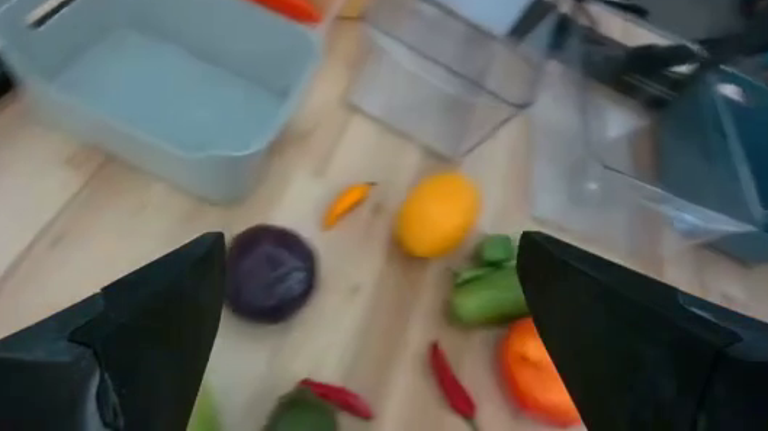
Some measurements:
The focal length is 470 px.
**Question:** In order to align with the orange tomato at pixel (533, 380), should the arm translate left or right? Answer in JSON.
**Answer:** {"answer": "right"}

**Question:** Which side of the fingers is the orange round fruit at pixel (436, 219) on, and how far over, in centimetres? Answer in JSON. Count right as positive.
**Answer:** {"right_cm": 6.8}

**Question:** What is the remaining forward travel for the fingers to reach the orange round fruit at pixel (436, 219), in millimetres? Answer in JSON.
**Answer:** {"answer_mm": 218}

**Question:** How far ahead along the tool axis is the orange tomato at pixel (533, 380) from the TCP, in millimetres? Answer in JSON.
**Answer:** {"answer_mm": 144}

